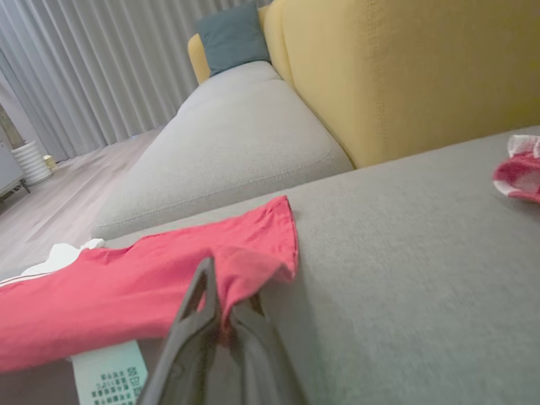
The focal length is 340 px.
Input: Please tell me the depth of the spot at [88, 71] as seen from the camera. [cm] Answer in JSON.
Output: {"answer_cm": 347.6}
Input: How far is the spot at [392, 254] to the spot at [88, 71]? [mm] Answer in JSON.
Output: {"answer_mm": 4026}
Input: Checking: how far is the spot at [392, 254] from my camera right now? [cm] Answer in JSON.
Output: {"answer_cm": 27.9}
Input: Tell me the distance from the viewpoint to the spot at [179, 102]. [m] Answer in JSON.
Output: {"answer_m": 3.668}
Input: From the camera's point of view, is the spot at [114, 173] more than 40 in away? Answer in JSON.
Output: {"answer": true}
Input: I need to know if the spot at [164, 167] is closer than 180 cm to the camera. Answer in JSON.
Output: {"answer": true}
